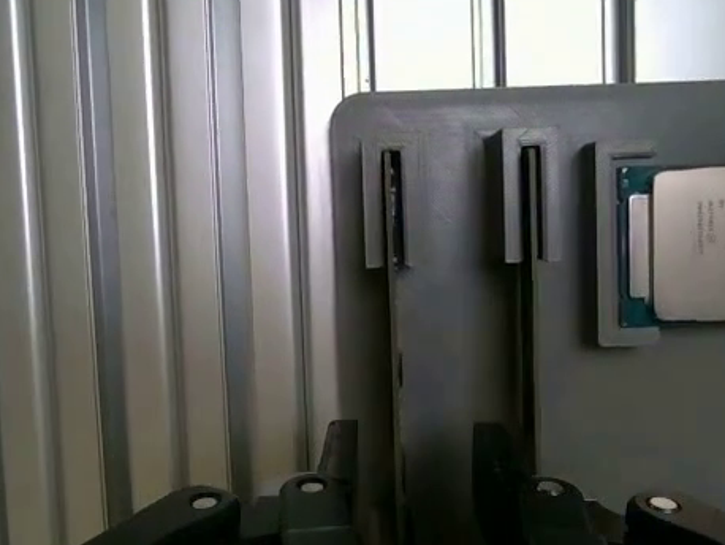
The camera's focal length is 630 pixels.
**distance the slatted desk @ [53, 273] and the ram @ [399, 349]
Measure in centimeters.**
11.0

**does the ram @ [399, 349] sit further than 14 centimetres away from the lens
Reply YES or NO.**
YES

**What's the range from the camera to the slatted desk @ [53, 273]? Measure in centimeters.**
19.4

**Between pixel [159, 350] and pixel [3, 108], how far is it? Measure in centimeters.**
8.9

**Report the depth value at pixel [159, 350]. Measure in centimeters.**
19.5

**Distance of pixel [706, 116] from the lens? Measure in centimeters.**
18.0

